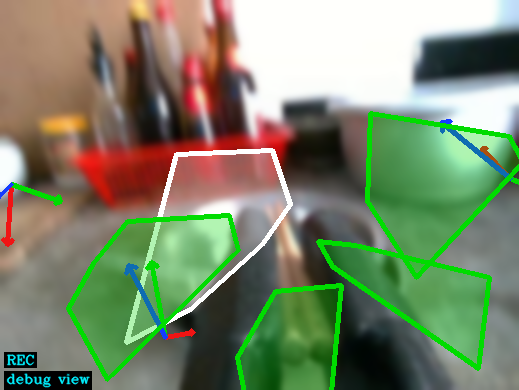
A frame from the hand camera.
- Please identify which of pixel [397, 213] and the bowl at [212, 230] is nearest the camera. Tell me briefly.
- That would be the bowl at [212, 230].
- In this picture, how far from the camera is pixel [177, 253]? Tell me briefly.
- That's 24.3 centimetres.
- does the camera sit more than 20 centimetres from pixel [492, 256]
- Yep.
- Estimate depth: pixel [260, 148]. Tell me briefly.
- Roughly 44.8 centimetres from the viewpoint.
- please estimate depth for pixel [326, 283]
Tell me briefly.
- Estimated at 7.1 centimetres.
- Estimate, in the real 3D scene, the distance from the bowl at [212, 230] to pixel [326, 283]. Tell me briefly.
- It's about 21.0 centimetres.
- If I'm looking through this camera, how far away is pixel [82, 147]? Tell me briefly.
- Its depth is about 56.7 centimetres.
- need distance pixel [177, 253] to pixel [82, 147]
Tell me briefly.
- Roughly 42.4 centimetres.
